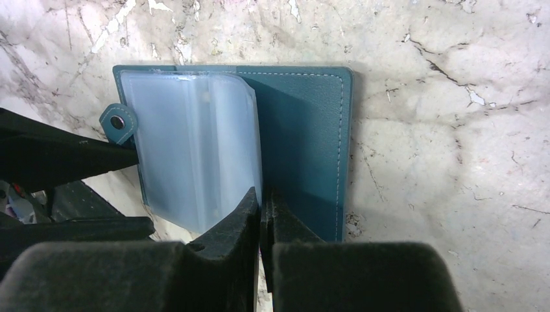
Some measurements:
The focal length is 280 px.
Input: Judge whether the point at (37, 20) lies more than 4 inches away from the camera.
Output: Yes
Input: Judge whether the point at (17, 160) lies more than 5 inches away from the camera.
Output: Yes
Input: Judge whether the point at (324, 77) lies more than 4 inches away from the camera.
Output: Yes
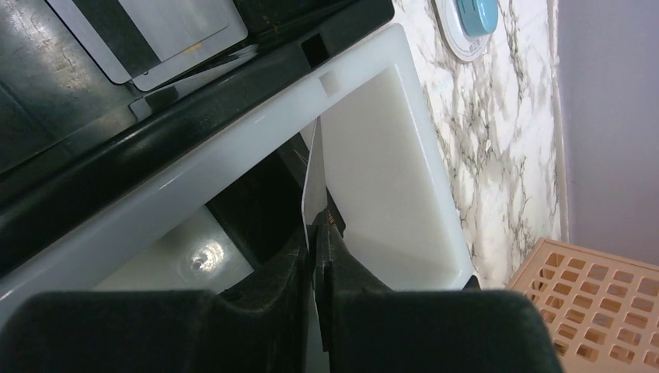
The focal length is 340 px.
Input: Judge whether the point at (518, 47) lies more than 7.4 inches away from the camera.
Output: Yes
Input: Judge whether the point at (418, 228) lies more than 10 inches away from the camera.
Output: No
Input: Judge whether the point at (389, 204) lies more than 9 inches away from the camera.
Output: No
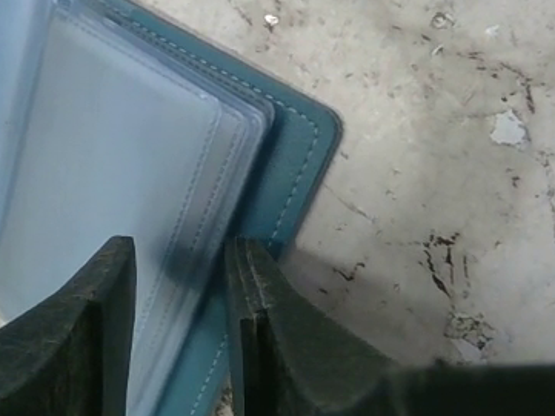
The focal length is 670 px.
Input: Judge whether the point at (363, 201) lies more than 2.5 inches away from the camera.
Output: Yes
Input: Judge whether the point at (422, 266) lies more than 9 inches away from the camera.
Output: No
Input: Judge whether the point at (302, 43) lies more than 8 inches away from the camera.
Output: No
